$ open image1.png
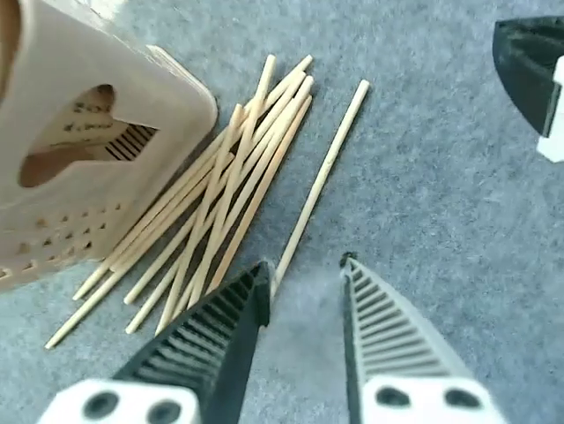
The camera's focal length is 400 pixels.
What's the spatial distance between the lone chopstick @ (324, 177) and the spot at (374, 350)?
0.161 meters
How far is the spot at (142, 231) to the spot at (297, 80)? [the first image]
0.139 meters
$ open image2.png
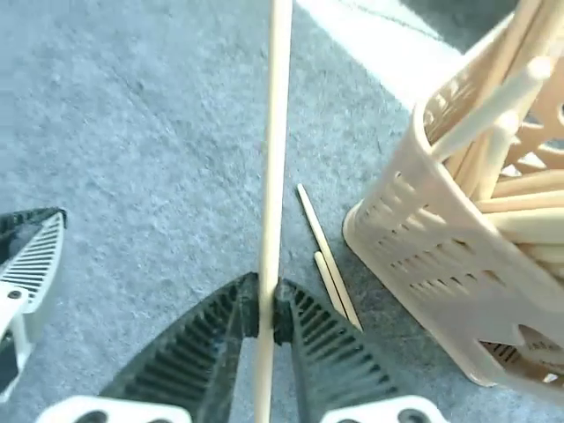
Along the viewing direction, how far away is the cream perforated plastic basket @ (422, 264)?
0.195 meters
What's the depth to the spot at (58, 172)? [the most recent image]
0.278 meters
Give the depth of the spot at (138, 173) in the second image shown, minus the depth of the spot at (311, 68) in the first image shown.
0.037 meters
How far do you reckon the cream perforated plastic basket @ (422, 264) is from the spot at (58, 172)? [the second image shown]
0.247 meters
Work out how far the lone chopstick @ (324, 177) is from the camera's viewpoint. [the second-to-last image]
0.242 meters
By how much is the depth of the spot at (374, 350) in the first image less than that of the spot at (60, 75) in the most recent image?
0.206 meters
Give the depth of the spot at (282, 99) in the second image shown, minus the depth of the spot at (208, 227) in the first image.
-0.147 meters
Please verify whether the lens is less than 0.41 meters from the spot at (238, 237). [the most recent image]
yes
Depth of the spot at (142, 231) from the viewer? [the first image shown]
0.264 meters
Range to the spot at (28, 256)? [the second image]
0.184 meters
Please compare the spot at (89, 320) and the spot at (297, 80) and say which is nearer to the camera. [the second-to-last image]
the spot at (297, 80)
